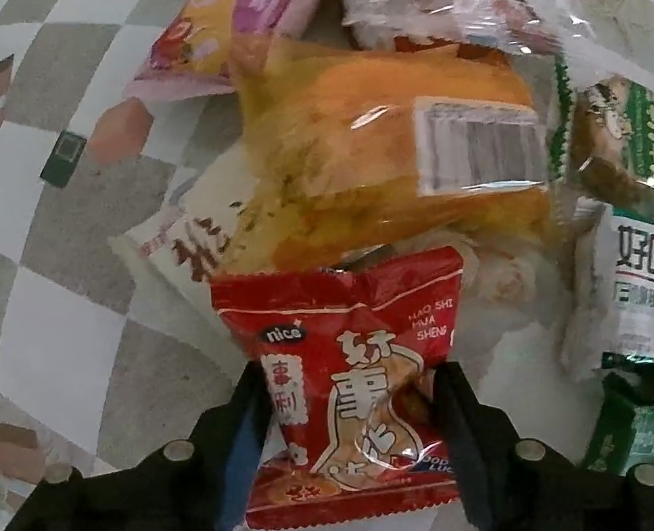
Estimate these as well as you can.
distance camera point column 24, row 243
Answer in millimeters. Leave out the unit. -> 150
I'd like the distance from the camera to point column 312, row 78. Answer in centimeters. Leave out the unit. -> 9.2
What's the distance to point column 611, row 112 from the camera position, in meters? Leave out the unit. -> 0.121
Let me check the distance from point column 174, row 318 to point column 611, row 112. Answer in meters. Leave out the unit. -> 0.178
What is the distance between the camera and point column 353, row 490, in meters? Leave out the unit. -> 0.105
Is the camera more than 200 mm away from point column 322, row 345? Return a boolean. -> False
